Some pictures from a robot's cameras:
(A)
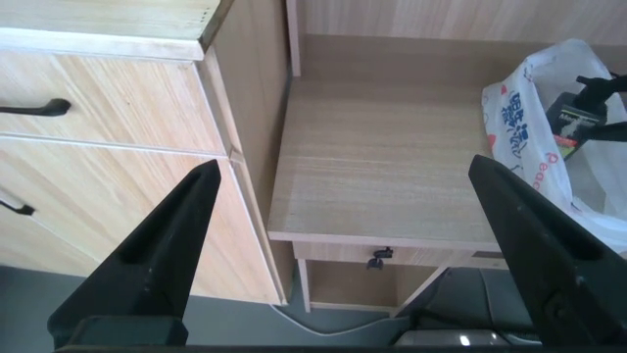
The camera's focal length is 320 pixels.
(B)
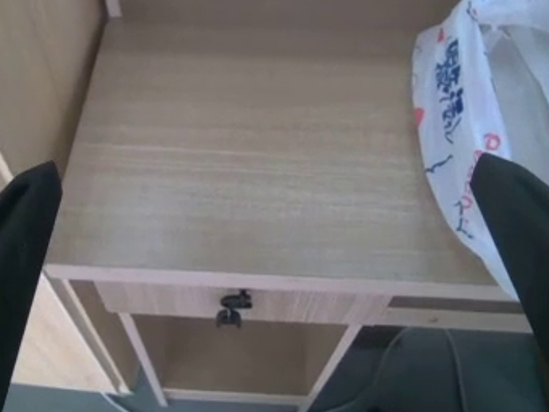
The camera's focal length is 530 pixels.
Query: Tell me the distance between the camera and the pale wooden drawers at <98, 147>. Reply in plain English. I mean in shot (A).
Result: The z-distance from the camera to the pale wooden drawers at <98, 147> is 0.398 m.
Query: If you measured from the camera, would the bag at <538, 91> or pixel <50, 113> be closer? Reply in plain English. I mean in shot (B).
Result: Depth-wise, of the bag at <538, 91> and pixel <50, 113>, the nearer is pixel <50, 113>.
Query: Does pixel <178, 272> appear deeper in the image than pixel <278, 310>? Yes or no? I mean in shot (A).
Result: no
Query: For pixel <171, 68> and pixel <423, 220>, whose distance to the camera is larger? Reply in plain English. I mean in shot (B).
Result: Between pixel <171, 68> and pixel <423, 220>, the greater distance from the camera belongs to pixel <171, 68>.
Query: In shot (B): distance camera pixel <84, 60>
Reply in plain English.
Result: Looking through the camera, pixel <84, 60> is about 0.570 m away.
